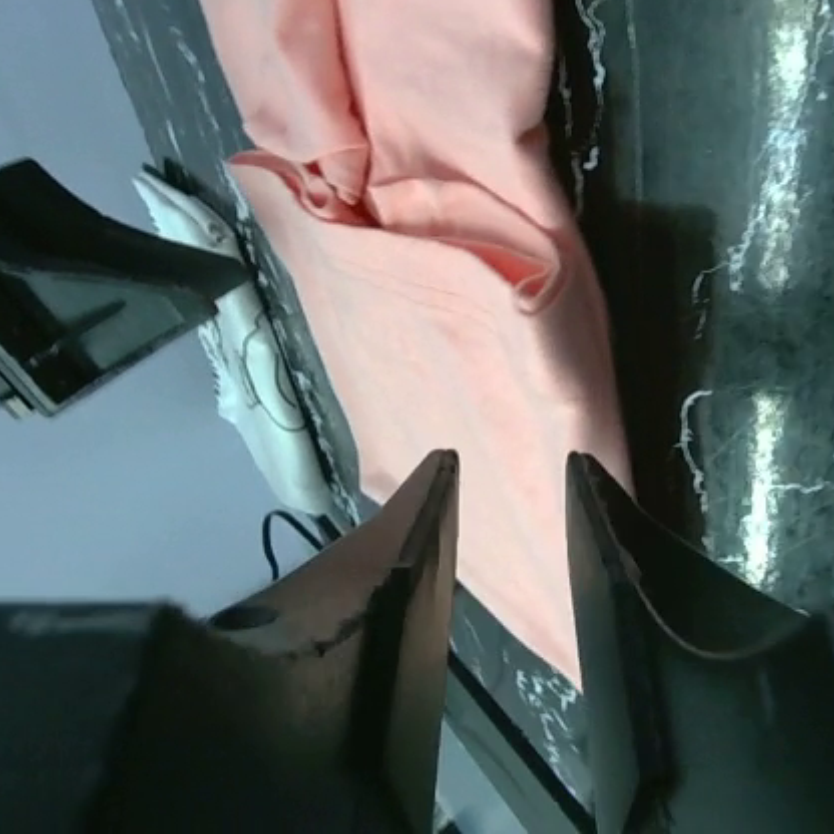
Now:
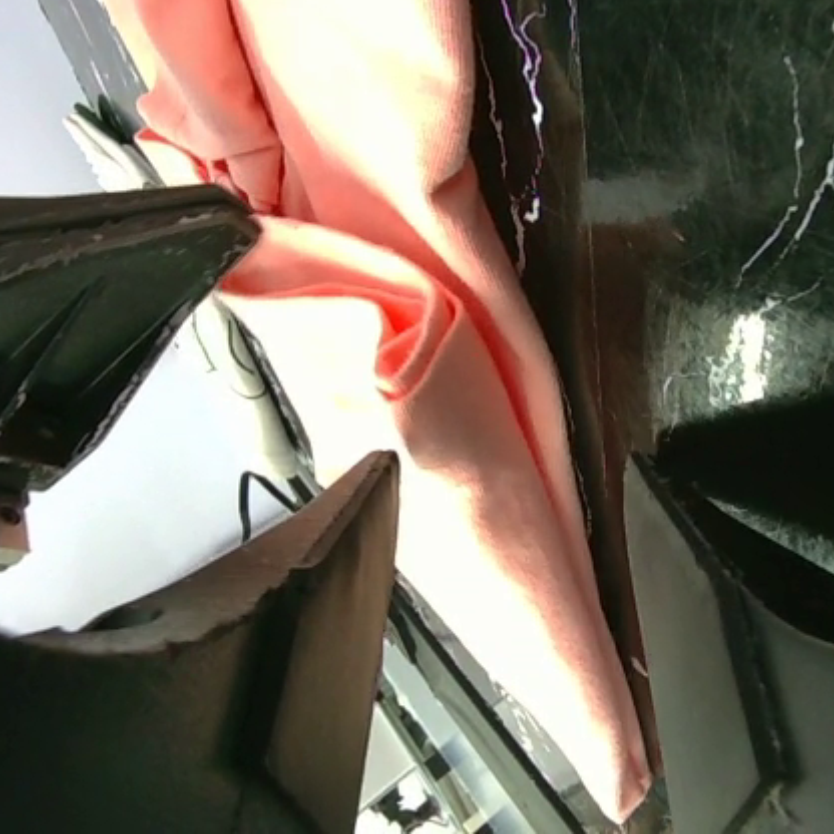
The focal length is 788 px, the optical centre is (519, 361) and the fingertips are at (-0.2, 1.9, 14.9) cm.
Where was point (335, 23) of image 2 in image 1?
[439, 23]
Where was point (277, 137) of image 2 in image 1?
[368, 138]
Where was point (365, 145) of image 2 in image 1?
[456, 119]
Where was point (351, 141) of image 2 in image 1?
[443, 119]
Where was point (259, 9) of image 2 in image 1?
[369, 27]
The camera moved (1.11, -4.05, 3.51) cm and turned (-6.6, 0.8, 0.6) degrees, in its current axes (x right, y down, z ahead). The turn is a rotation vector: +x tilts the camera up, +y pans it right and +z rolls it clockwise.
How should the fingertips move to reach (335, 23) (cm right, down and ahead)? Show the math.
Match in image 1: (439, 23)
Lens distortion: small
Without the rotation = (439, 23) rotated by (6.6, -0.8, -0.6) degrees = (419, -90)
Parallax in y = -90 - 23 = -113 px
Pixels from centre = -90 - 361 = -451 px
Depth = (focal length * move down - pixels from centre * move ahead) / parallax = (788 * (-4.05) - (-451) * 3.51) / (-113) = (-3191.4 - (-1583.01)) / (-113) = -1608.39 / (-113) = 14.2 cm
Right of the camera = (x - centre x) * depth / focal length = (335 - 519) * 14.2 / 788 = -3.3 cm
Down from the camera = (y - centre y) * depth / focal length = (23 - 361) * 14.2 / 788 = -6.1 cm
From the fingertips = (right, down, depth) - fingertips = (-3.3, -6.1, 14.2) - (-0.2, 1.9, 14.9) = (-3.1, -8.0, -0.7) cm
Between the fingers? no
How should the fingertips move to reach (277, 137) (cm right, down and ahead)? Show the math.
Match in image 1: (368, 138)
Lens distortion: small
Without the rotation = (368, 138) rotated by (6.6, -0.8, -0.6) degrees = (347, 37)
Parallax in y = 37 - 137 = -100 px
Pixels from centre = 37 - 361 = -324 px
Depth = (focal length * move down - pixels from centre * move ahead) / parallax = (788 * (-4.05) - (-324) * 3.51) / (-100) = (-3191.4 - (-1137.24)) / (-100) = -2054.16 / (-100) = 20.5 cm
Right of the camera = (x - centre x) * depth / focal length = (277 - 519) * 20.5 / 788 = -6.3 cm
Down from the camera = (y - centre y) * depth / focal length = (137 - 361) * 20.5 / 788 = -5.8 cm
From the fingertips = (right, down, depth) - fingertips = (-6.3, -5.8, 20.5) - (-0.2, 1.9, 14.9) = (-6.1, -7.7, 5.6) cm
Between the fingers? no
